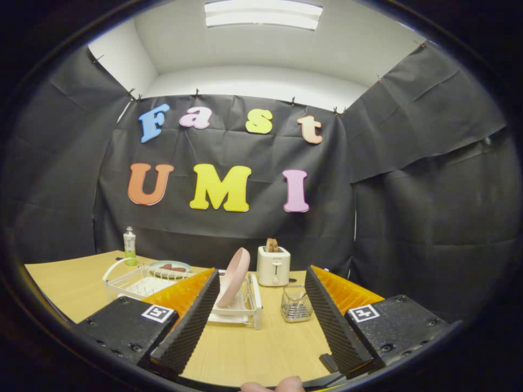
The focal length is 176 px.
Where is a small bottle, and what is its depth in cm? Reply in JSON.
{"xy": [130, 248], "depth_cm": 59.3}
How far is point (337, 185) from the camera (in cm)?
113.2
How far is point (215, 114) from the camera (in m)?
1.065
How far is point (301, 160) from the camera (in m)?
1.139
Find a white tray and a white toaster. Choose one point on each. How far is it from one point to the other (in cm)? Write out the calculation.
White tray: at (139, 280), depth ≈ 44.7 cm
White toaster: at (273, 265), depth ≈ 64.1 cm
Gap in the image plane ≈ 49.5 cm
Depth gap = 64.1 - 44.7 = 19.4 cm
Total distance = sqrt(gap in the image plane^2 + depth gap^2) = sqrt(49.5^2 + 19.4^2) = 53.2 cm
